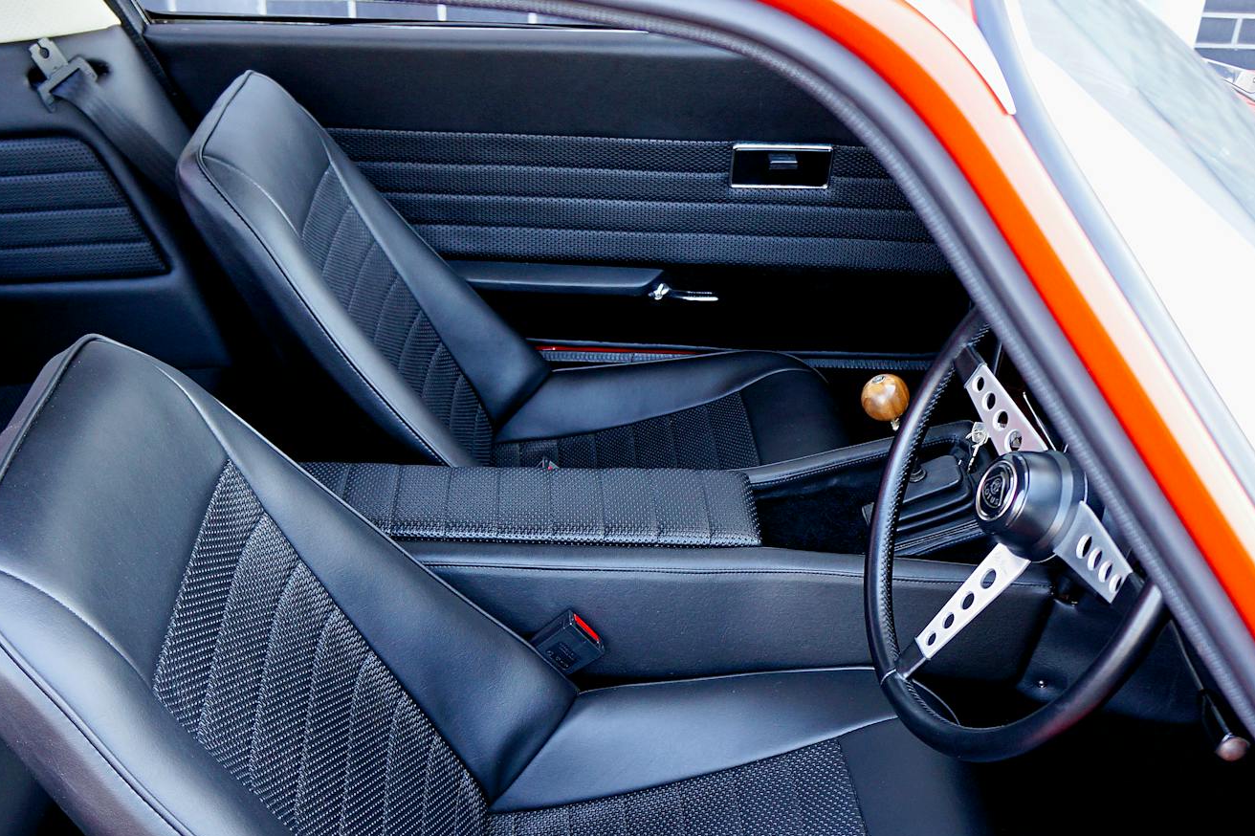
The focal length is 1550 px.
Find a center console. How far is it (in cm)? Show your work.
Pixel: (700, 557)
Opposite edges: (309, 469), (1047, 584)
Span in the image = √((1047 − 309)² + (584 − 469)²) = 747 px
Real span ≈ 67.8 cm
Depth = focal length × real span / span in the image = 1550 × 67.8 / 747 = 140.7 cm
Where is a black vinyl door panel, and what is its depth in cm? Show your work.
Pixel: (610, 175)
Opposite edges: (153, 26), (963, 301)
Span in the image = √((963 − 153)² + (301 − 26)²) = 855 px
Real span ≈ 106.9 cm
Depth = focal length × real span / span in the image = 1550 × 106.9 / 855 = 193.8 cm
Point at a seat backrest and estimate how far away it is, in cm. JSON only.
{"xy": [253, 723], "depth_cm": 102.3}
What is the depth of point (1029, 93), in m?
0.88
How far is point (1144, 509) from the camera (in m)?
0.89
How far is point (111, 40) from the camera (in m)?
1.88
